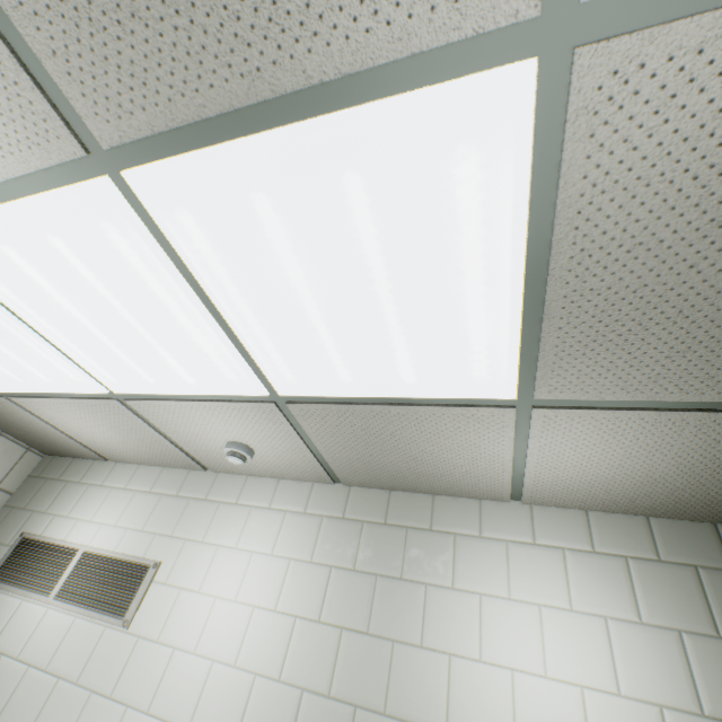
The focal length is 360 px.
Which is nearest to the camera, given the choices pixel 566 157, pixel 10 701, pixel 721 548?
pixel 566 157

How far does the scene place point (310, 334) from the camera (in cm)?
122

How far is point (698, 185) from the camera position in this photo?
26.5 inches

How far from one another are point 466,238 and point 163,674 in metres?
2.43

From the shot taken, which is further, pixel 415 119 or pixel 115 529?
pixel 115 529

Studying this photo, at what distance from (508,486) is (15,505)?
3664 millimetres

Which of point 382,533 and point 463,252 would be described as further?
point 382,533

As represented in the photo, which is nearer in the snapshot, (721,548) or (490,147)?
(490,147)

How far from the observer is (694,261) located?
778mm

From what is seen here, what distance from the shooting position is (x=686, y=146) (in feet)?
2.08

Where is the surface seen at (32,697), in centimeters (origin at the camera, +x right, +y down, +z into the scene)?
(-173, 177, 189)

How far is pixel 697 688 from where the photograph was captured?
132 cm

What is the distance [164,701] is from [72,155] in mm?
2307

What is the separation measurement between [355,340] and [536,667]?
1526mm

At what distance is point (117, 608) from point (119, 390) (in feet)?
4.23

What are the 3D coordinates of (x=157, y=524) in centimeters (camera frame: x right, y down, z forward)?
(-135, 108, 240)

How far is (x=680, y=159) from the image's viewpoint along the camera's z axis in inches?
25.6

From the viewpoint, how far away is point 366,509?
2.09 m

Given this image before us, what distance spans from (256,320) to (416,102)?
0.80m

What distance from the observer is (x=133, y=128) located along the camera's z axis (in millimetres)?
813

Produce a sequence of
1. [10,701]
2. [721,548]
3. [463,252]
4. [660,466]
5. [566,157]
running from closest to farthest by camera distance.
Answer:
[566,157] → [463,252] → [660,466] → [721,548] → [10,701]

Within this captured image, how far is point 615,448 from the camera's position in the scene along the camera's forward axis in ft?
4.42

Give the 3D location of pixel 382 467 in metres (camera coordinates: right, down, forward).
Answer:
(0.12, 0.56, 1.91)
